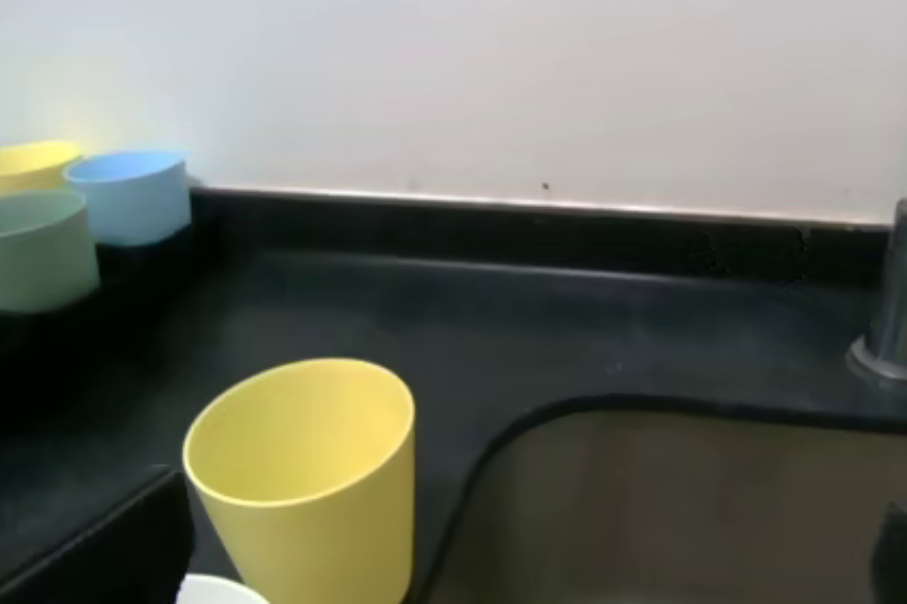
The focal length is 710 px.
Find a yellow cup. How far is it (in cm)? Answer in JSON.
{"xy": [299, 450], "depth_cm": 27.4}
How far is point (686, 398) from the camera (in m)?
0.37
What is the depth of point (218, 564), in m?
0.29
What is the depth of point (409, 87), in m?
0.48
